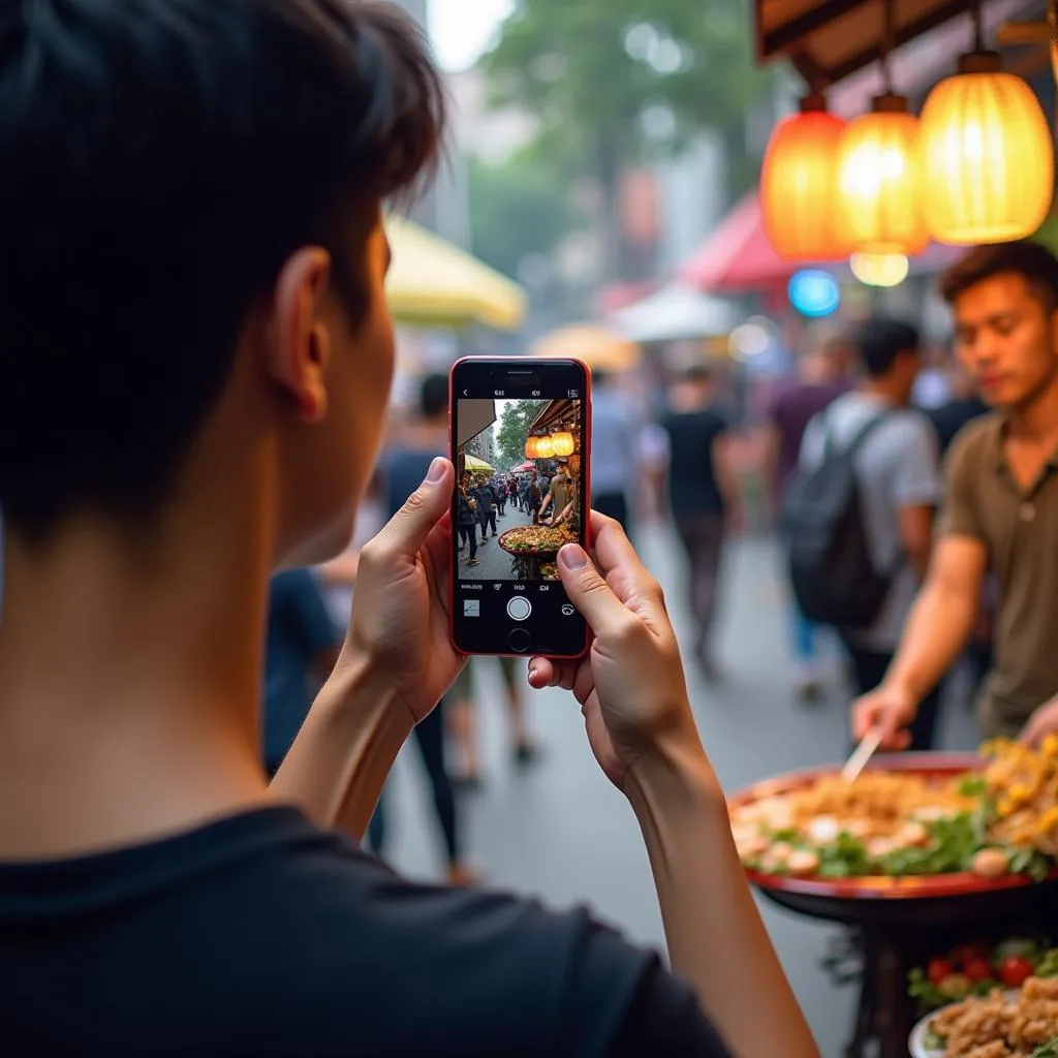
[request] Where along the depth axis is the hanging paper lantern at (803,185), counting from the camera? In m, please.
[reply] 3.880
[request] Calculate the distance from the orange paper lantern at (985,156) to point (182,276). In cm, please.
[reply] 189.3
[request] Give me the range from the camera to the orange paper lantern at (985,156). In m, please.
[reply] 3.283
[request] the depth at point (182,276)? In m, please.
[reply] 1.697
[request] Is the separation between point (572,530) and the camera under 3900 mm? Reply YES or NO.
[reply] YES
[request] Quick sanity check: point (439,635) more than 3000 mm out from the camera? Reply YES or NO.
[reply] NO
